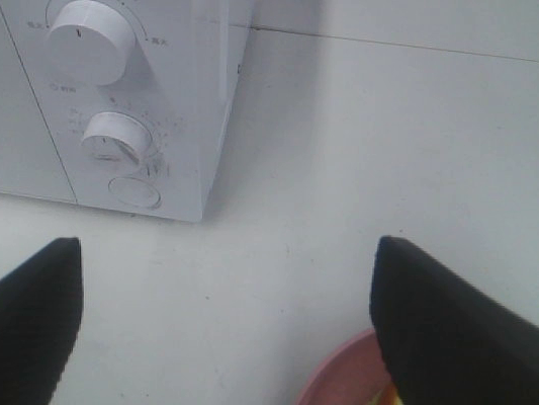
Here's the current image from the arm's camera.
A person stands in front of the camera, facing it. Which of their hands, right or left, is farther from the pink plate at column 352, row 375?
right
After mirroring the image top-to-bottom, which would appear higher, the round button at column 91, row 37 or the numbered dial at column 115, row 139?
the numbered dial
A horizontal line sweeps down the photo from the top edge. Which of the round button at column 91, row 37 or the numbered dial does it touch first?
the round button
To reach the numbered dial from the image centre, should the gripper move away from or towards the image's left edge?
towards
